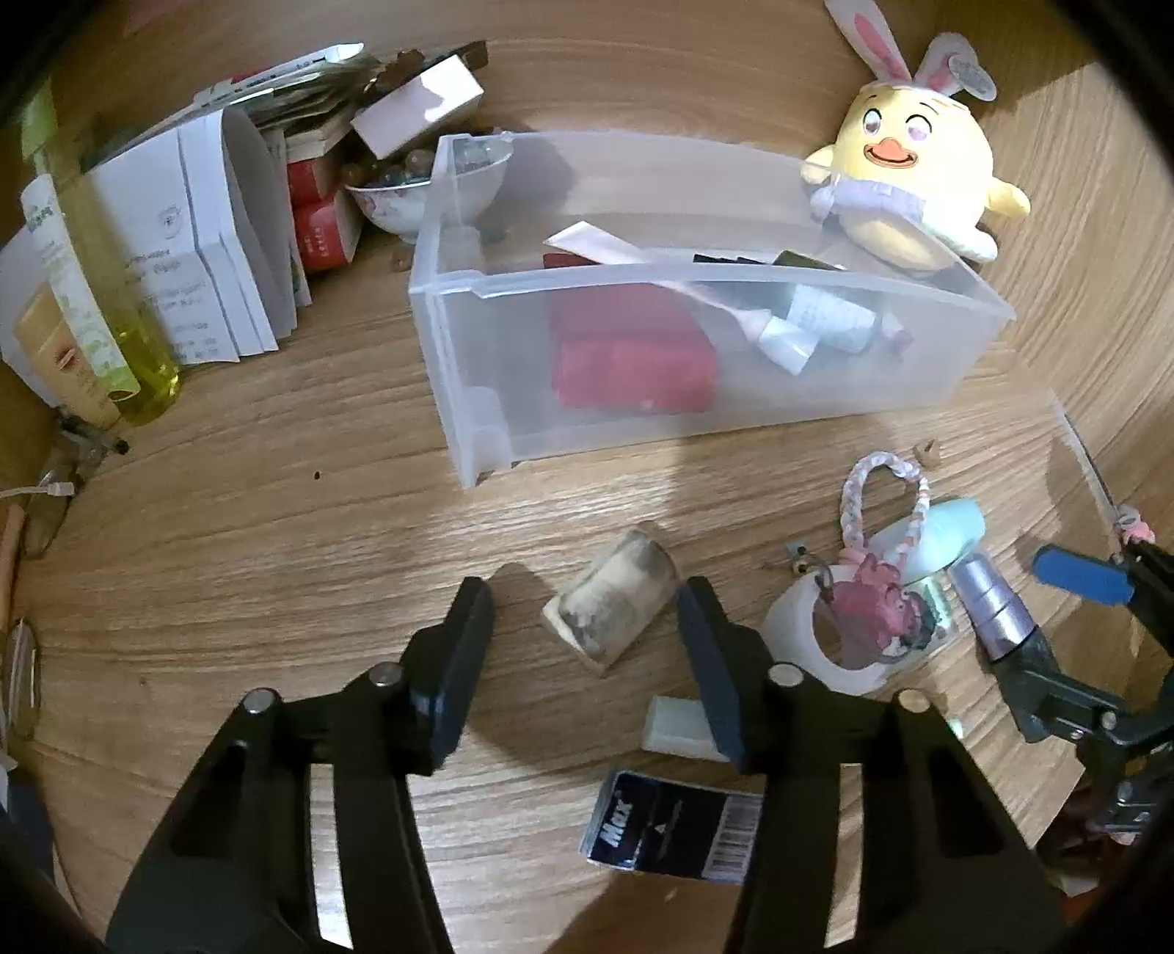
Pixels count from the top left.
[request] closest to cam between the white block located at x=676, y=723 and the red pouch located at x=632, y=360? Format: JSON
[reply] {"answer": "white block"}
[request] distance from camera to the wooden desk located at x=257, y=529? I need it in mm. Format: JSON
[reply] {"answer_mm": 134}
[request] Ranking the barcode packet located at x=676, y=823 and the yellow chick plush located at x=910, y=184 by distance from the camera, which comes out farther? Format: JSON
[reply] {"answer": "yellow chick plush"}
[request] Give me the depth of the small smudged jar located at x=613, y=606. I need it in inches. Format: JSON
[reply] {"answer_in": 5}
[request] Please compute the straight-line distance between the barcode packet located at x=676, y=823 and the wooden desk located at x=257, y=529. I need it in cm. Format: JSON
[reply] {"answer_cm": 17}
